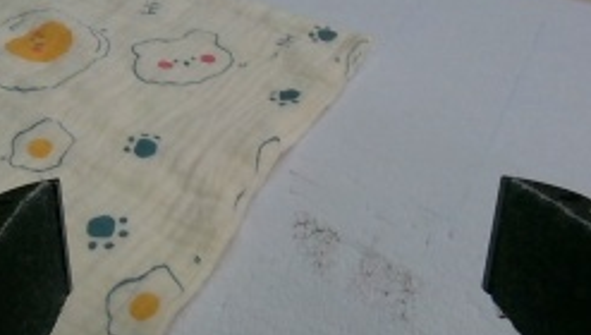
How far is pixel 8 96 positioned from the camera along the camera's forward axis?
23.1cm

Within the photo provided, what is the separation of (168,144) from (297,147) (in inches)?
2.21

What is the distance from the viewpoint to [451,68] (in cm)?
29.3

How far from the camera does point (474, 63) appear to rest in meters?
0.30

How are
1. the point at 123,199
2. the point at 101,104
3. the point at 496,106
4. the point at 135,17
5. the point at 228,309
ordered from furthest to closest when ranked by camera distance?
the point at 135,17
the point at 496,106
the point at 101,104
the point at 123,199
the point at 228,309

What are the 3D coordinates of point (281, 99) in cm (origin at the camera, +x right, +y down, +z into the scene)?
(-0.8, -3.3, 25.5)

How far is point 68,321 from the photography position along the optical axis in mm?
153

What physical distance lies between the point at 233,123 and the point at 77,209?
0.08m

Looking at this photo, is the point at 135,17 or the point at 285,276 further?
the point at 135,17

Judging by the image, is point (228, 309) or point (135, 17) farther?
point (135, 17)

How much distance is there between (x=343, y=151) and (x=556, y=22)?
0.653 feet

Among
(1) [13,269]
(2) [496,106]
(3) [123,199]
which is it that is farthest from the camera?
(2) [496,106]

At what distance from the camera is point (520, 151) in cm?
24.6

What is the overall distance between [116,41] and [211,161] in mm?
111

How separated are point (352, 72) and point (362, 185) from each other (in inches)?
3.28

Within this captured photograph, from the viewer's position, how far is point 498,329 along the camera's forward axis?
0.17 meters

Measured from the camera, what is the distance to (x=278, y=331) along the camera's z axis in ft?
0.53

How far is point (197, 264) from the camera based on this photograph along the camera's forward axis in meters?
0.18

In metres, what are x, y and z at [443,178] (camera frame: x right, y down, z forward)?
(0.060, 0.005, 0.227)

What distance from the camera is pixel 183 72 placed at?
26.2 centimetres

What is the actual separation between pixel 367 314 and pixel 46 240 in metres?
0.11

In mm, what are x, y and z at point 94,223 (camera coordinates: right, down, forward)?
(-74, 21, 183)

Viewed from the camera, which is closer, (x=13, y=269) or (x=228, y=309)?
(x=13, y=269)
